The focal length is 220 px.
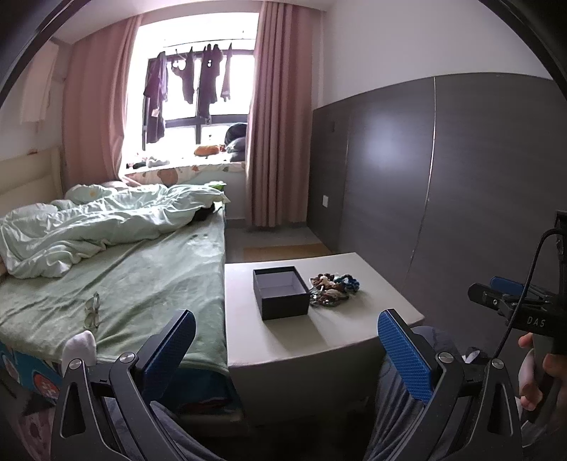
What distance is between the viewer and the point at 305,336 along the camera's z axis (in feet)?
1.293

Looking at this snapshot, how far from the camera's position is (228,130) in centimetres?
195.7

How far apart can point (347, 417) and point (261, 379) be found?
1.515 ft

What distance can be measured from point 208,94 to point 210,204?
5.526 ft

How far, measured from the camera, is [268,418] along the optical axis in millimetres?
454

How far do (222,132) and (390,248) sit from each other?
8.195ft

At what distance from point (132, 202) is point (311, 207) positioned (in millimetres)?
1530

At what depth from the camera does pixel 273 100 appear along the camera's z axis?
1.540m

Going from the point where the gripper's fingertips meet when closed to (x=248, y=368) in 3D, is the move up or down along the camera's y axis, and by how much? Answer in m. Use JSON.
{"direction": "down", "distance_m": 0.173}

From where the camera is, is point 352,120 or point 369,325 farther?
point 352,120

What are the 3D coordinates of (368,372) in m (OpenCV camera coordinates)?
(0.204, 0.306, 0.441)

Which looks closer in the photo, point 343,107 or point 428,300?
point 428,300

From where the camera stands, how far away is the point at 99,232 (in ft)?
2.176

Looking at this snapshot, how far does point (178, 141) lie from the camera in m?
2.368

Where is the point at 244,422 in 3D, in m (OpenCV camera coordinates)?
(-0.094, 0.409, 0.379)

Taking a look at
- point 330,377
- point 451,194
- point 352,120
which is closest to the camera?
point 330,377

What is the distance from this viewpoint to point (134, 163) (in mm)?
1913

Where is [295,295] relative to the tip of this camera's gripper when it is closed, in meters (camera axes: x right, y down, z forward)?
(0.020, 0.062, 0.296)

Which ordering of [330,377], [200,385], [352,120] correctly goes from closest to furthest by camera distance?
[200,385]
[330,377]
[352,120]

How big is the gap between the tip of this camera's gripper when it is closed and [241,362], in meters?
0.266

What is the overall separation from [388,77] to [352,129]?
1.490ft

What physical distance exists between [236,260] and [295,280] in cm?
109.1

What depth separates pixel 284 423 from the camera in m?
0.528

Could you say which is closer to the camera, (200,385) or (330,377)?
(200,385)

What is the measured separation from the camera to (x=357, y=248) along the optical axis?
4.353 feet

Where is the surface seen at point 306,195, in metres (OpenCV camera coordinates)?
(0.204, -0.488, 2.027)

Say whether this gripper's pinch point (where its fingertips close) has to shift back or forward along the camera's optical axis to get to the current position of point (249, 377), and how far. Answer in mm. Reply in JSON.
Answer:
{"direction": "forward", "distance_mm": 207}
